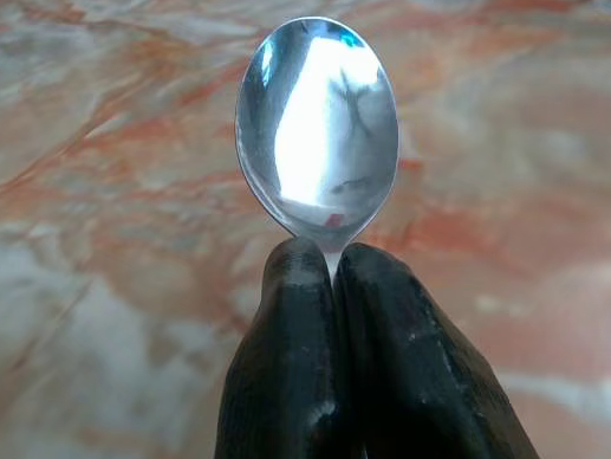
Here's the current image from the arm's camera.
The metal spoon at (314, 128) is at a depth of 118 millimetres.
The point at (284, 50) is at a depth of 118 millimetres.
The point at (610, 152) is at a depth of 214 millimetres.
